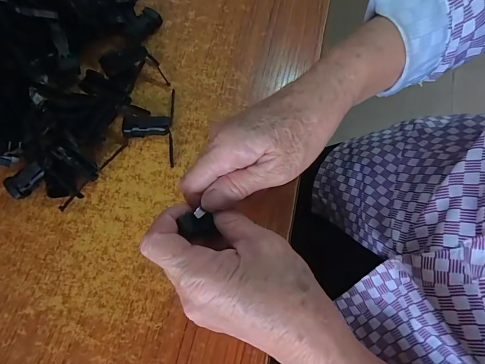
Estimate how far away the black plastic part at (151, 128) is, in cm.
31.3
